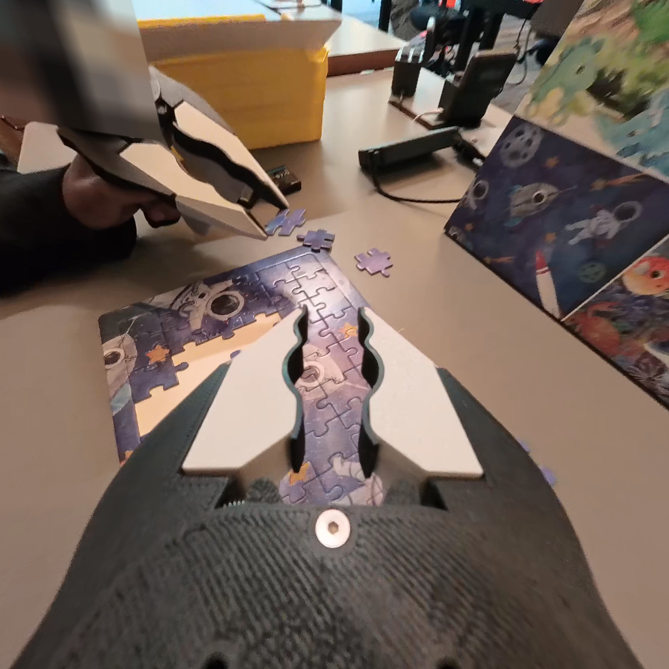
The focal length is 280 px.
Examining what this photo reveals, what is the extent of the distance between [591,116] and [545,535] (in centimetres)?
29.0

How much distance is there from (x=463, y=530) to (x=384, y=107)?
0.637 meters

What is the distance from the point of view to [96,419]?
196 millimetres

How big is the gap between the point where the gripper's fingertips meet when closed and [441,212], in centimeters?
26.3

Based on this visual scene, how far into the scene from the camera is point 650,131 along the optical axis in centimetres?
18.6

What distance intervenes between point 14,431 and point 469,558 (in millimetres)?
282

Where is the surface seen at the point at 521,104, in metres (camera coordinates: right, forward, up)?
(0.156, 0.235, 0.192)

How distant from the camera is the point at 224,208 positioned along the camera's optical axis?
0.200 metres

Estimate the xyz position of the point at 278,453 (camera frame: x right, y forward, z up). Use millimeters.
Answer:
(-14, 68, -29)

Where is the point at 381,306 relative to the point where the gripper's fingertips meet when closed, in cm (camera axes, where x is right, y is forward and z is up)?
(4.3, 10.5, 1.1)

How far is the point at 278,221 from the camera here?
320 mm

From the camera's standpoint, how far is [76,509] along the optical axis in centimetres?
16.7

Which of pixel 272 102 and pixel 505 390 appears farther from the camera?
pixel 272 102

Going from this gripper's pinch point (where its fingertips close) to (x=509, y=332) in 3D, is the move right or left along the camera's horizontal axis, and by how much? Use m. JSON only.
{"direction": "right", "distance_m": 0.152}

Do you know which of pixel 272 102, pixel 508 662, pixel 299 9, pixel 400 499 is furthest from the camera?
pixel 299 9

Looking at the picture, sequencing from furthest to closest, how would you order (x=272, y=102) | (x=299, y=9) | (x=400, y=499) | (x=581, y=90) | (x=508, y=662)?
1. (x=299, y=9)
2. (x=272, y=102)
3. (x=581, y=90)
4. (x=400, y=499)
5. (x=508, y=662)

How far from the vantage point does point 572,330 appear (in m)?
0.244

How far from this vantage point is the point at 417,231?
318 millimetres

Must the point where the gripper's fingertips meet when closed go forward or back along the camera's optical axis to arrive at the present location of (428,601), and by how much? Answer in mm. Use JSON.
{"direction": "back", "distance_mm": 111}

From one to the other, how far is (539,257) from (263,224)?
278 mm

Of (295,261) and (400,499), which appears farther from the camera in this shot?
(295,261)

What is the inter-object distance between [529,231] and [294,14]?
98.3 cm

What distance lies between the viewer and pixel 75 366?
218 millimetres

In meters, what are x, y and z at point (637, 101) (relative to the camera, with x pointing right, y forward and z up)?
(0.202, 0.187, 0.155)

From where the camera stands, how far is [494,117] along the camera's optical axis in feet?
1.615

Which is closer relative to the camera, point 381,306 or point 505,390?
point 505,390

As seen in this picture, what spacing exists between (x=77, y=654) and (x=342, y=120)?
1.959ft
